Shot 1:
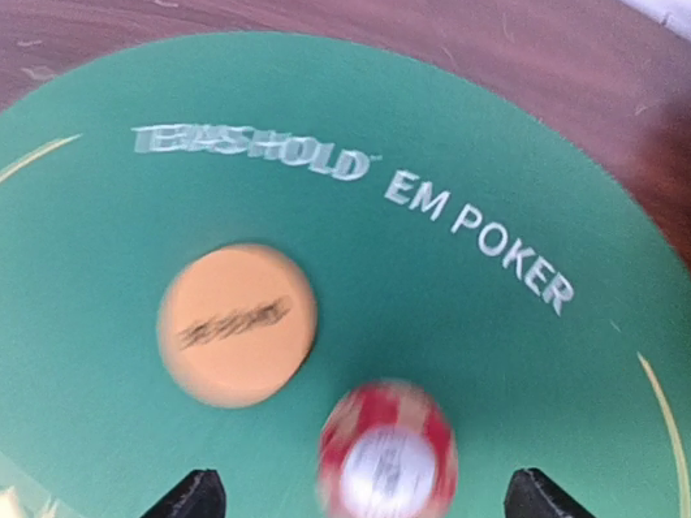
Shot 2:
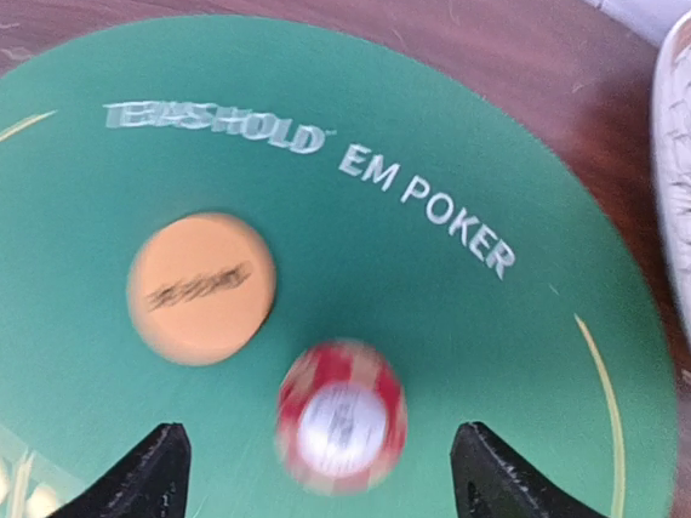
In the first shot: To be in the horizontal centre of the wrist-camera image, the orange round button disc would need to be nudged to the right.
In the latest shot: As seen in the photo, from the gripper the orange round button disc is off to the left.
